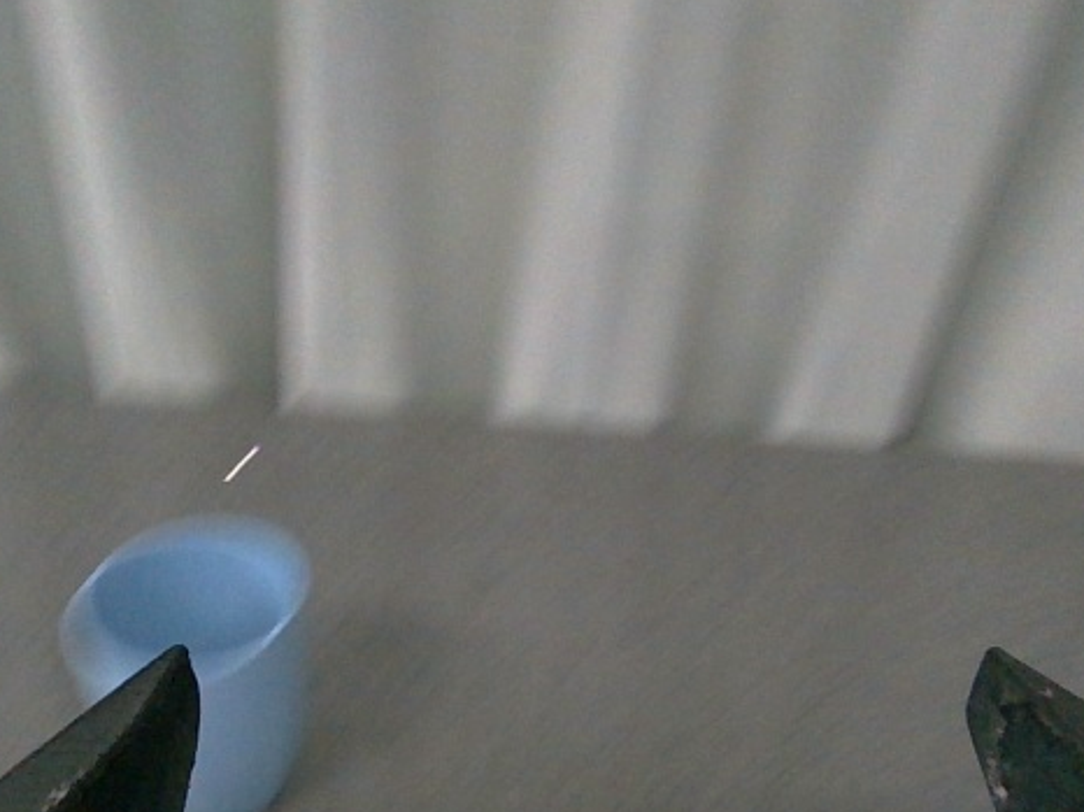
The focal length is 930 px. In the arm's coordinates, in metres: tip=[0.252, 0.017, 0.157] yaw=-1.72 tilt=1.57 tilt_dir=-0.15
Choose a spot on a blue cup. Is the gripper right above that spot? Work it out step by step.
Blue cup: at (219, 582)
Where the gripper would land: below the picture
Gap right in the picture: about -0.106 m
Gap up in the picture: about 0.226 m
Picture right, in the arm's axes = (cos(yaw), sin(yaw)) = (cos(-1.72), sin(-1.72)) = (-0.149, -0.989)
Picture up, in the arm's axes = (-sin(yaw), cos(yaw)) = (0.989, -0.149)
Move = gap right * picture right + gap up * picture up = -0.106 * (-0.149, -0.989) + 0.226 * (0.989, -0.149) = (0.239, 0.071) m
Goal = tip + move = (0.252, 0.017) + (0.239, 0.071) = (0.491, 0.088) m
Length of the move = sqrt(0.239^2 + 0.071^2) = 0.249 m
Lined up (within 0.02 m)? 0.249 >= 0.02, so no
